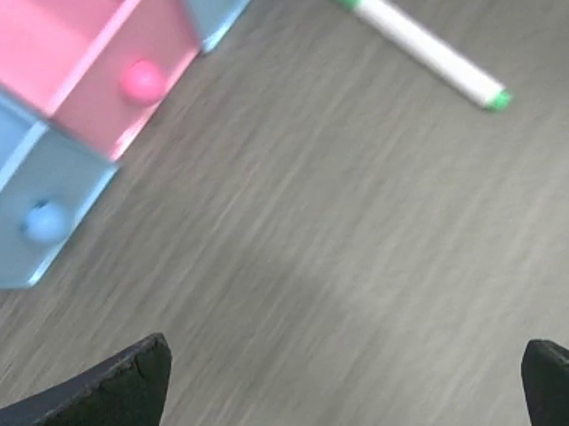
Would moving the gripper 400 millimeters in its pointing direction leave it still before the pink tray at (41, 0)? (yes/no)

No.

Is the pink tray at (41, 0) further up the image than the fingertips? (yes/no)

Yes.

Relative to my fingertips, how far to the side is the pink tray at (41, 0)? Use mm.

Left 157 millimeters.

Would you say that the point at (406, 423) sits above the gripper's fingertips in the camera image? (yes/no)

No.

